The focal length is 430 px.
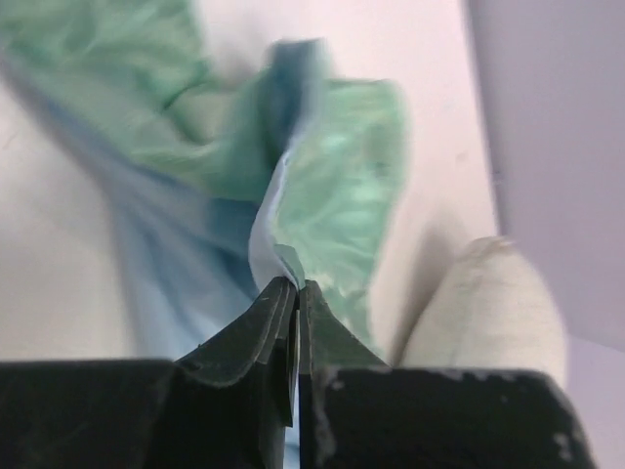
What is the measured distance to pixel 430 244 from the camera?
0.528m

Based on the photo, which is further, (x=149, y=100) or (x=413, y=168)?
(x=413, y=168)

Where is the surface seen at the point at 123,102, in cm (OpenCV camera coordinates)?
(-8.9, -6.2, 19.8)

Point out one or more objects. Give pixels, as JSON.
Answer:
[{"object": "cloth", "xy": [331, 186]}]

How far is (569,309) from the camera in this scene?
86.3 cm

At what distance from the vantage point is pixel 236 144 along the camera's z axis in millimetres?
201

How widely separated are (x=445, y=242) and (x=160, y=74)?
45.0 cm

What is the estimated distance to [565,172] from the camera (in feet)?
1.939

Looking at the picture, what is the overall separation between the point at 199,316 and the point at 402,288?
30.4cm

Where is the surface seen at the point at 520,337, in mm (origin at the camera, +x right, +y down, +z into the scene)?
(219, 108, 441)

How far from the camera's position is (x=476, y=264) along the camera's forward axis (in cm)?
45.4

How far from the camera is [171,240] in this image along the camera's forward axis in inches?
8.98

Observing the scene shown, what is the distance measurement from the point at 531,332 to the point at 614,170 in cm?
26.4

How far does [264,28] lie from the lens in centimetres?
26.4

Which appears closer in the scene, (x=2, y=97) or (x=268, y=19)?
(x=2, y=97)

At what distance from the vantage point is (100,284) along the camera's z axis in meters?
0.218

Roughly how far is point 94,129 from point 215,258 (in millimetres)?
87

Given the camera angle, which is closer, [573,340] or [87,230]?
[87,230]
